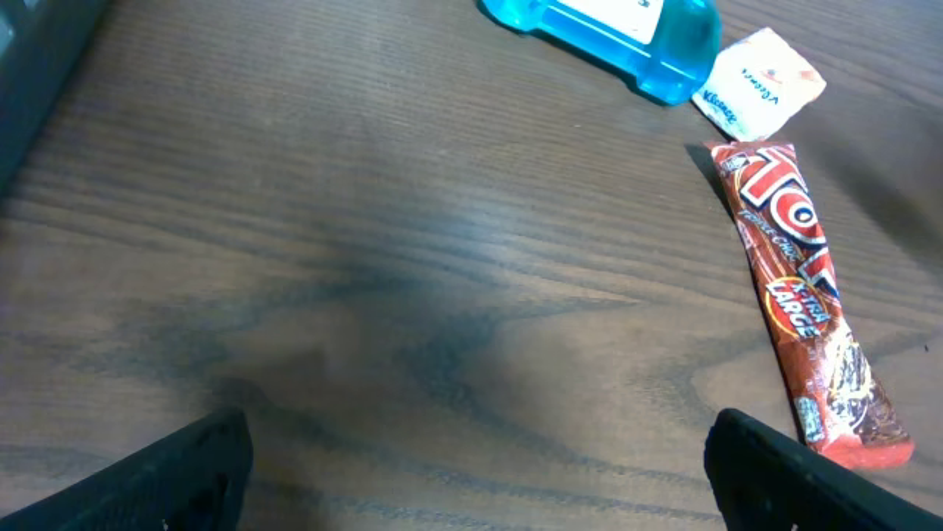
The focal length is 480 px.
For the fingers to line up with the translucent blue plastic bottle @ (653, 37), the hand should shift 0.096m right.
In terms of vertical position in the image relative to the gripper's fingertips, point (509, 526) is further down.
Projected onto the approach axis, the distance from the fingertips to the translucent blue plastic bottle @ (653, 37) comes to 0.213m.
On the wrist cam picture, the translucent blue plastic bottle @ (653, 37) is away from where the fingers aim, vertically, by 0.070m up.
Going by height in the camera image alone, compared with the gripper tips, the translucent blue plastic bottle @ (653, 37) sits higher.
